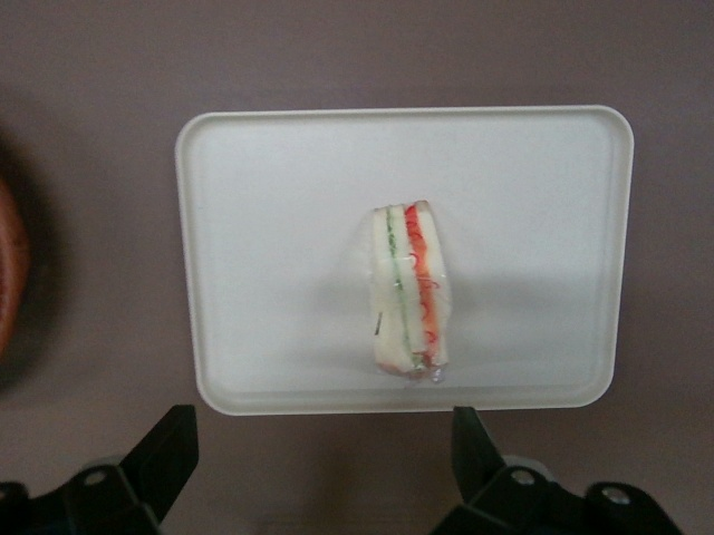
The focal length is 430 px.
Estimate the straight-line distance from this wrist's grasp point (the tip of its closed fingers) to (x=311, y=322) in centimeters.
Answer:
22.8

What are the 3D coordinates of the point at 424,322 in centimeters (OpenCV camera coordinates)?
(4.8, 3.7, 32.2)

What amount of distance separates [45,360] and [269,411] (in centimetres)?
21.1

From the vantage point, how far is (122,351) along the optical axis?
0.395 meters

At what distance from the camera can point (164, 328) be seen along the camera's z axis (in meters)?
0.391

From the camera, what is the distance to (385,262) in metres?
0.342

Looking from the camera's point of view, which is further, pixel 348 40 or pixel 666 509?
pixel 666 509

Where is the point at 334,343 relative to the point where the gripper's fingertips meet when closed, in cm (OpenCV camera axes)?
(-1.1, 1.2, 23.0)

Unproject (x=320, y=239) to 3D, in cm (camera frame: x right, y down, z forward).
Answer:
(-3.4, -3.0, 37.6)

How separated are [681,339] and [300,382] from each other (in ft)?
1.151

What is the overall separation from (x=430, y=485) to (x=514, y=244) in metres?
0.246

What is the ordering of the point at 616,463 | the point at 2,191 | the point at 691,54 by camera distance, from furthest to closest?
1. the point at 616,463
2. the point at 691,54
3. the point at 2,191

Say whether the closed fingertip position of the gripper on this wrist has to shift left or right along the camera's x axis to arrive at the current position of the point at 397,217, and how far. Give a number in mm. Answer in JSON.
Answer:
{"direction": "right", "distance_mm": 44}

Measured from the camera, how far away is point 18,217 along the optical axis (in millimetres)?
337

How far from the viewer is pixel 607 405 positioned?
0.404m

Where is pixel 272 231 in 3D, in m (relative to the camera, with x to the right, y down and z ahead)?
(-0.075, -0.036, 0.374)

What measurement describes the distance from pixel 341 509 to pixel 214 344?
20.7cm

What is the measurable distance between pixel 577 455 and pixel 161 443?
415 mm

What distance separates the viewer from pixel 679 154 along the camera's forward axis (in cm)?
36.3

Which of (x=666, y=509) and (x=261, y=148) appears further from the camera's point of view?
(x=666, y=509)

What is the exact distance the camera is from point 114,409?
1.329 feet

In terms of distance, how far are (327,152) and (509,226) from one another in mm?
168

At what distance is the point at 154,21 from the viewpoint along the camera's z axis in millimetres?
346

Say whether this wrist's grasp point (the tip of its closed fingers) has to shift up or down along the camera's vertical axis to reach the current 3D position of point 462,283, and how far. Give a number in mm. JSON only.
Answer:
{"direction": "up", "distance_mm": 43}

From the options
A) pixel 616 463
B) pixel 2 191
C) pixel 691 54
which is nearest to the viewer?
pixel 2 191

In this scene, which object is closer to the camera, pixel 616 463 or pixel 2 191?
pixel 2 191

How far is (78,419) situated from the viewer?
1.334ft
